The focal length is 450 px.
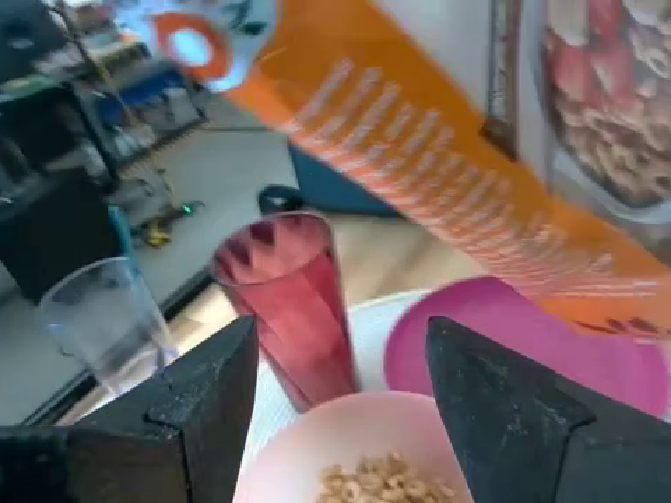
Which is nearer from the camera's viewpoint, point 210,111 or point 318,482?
point 318,482

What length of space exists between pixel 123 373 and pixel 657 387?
39.8 centimetres

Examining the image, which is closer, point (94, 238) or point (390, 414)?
point (390, 414)

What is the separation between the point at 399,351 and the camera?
0.39m

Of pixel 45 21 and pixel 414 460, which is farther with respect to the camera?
pixel 45 21

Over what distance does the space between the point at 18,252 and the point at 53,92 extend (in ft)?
4.84

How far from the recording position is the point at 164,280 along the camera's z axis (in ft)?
7.65

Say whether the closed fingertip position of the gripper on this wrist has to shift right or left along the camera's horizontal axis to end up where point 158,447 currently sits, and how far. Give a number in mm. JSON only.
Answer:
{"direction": "left", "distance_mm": 22}

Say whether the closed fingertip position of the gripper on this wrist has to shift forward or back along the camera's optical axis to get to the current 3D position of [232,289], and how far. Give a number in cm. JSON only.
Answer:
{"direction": "forward", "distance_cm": 18.3}

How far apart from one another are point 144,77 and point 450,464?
475.7 cm

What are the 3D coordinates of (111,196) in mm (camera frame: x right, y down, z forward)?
(-1780, -437, 3455)

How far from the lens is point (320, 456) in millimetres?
302

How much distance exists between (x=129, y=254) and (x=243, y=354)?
2.89 metres

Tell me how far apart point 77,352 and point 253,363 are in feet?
1.09

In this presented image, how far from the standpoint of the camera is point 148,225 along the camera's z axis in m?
2.93

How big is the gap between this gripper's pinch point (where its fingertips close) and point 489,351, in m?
0.04

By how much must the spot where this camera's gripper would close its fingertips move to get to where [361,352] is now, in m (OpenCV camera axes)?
(0.022, 0.075, 0.317)

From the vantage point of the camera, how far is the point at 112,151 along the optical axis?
3.65m

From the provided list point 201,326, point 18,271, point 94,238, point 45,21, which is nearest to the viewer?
point 201,326

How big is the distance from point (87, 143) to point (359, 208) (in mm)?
3630

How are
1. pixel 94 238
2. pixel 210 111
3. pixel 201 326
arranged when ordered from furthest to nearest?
pixel 210 111 → pixel 94 238 → pixel 201 326

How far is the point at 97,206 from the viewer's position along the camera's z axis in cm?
255.2

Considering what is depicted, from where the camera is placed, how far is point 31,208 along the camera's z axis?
7.074 feet

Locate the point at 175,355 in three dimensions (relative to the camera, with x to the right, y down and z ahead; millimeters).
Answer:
(-148, 96, 407)

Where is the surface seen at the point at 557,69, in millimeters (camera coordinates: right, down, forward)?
(57, -47, 122)

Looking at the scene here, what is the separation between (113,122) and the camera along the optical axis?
11.999 ft

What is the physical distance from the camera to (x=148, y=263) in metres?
2.54
